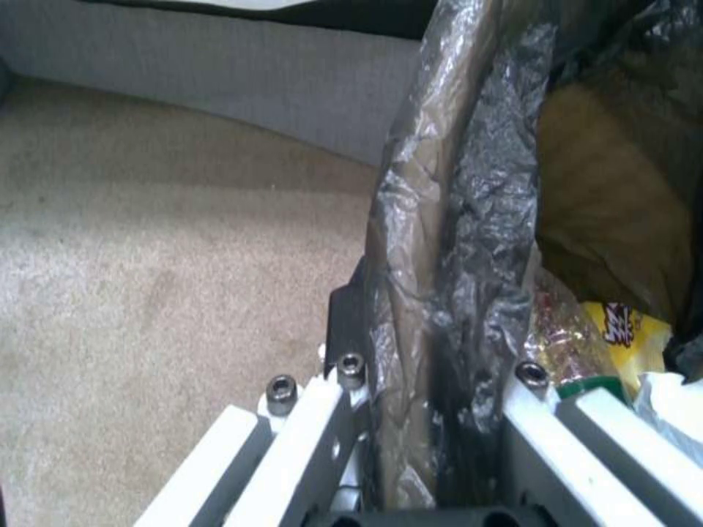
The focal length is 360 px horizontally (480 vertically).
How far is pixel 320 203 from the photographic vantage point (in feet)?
1.807

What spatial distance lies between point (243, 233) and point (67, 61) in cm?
35.5

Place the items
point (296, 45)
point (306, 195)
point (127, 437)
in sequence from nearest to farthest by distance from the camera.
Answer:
point (127, 437) → point (296, 45) → point (306, 195)

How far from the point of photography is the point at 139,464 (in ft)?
1.258

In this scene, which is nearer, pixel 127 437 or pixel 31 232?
pixel 127 437

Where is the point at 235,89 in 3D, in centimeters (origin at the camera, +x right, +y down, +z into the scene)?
(-17.8, -20.8, 55.1)

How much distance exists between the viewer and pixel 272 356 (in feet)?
1.480

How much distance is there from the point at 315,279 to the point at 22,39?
522 mm

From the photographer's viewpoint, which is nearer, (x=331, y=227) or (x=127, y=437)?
(x=127, y=437)

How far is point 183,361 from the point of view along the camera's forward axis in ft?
1.422

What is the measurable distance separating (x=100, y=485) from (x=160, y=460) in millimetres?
58

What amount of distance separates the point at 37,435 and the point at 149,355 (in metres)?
0.120

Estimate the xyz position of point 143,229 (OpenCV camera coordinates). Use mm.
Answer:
(-290, -41, 499)

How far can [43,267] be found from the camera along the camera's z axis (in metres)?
0.457

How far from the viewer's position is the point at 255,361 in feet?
1.459

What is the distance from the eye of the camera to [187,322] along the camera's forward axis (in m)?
0.453

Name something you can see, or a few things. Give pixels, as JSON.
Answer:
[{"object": "yellow wrapper", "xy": [622, 329]}]

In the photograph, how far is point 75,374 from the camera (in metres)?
0.411
